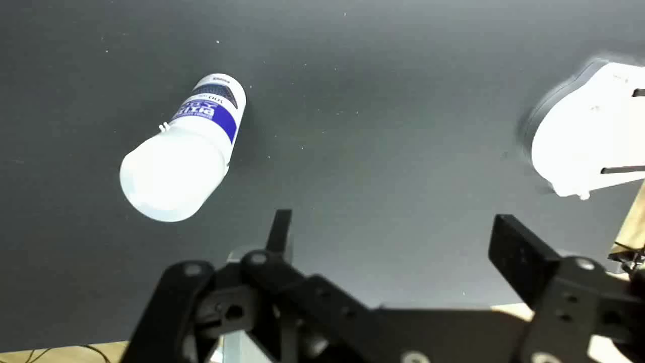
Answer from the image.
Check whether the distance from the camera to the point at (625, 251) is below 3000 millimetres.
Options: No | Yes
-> Yes
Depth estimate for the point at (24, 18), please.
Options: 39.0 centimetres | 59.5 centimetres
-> 39.0 centimetres
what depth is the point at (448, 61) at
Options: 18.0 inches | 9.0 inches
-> 18.0 inches
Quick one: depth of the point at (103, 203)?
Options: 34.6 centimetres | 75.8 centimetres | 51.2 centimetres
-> 51.2 centimetres
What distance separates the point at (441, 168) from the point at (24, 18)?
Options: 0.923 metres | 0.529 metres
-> 0.529 metres
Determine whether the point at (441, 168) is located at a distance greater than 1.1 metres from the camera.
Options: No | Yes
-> No
